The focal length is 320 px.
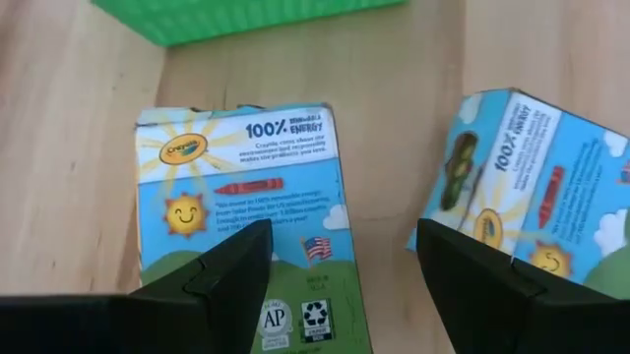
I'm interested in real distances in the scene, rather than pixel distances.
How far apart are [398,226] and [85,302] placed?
0.384ft

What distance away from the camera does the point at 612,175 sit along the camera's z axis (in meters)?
0.115

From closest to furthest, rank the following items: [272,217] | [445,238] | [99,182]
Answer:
[445,238], [272,217], [99,182]

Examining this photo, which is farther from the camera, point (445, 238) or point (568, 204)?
point (568, 204)

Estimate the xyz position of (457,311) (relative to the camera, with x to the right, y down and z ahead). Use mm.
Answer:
(36, 34, 81)

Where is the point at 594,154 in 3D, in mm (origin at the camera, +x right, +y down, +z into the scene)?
(102, -9, 116)

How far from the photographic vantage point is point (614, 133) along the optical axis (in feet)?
0.385

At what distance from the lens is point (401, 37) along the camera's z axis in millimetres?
151

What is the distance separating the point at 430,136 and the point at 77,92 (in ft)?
0.527

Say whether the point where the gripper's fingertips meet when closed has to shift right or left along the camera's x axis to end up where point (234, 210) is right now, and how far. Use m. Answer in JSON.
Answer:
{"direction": "left", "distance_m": 0.038}

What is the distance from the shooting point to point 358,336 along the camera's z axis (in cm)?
10.1

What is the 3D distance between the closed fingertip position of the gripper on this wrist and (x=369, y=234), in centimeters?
2.8

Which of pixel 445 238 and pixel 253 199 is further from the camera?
pixel 253 199

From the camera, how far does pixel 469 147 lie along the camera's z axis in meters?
0.120

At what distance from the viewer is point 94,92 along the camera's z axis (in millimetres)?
143

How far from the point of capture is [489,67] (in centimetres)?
14.9

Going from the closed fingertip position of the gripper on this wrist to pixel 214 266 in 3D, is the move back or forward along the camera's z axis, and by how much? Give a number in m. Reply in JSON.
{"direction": "back", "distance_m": 0.039}

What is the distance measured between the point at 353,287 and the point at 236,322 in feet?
0.141

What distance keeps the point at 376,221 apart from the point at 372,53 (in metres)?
0.078

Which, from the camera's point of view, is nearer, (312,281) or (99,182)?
(312,281)

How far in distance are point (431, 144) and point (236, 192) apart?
8.8 centimetres

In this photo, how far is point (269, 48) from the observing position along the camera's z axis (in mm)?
148

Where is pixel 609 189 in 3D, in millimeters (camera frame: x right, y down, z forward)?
(106, 3, 114)

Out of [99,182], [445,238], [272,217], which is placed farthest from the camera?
[99,182]

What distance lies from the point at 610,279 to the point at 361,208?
8.9 cm

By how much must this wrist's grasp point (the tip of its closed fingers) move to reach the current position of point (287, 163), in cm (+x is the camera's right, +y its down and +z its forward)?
(-2.0, -2.5, 0.2)

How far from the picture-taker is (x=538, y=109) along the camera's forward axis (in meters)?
0.118
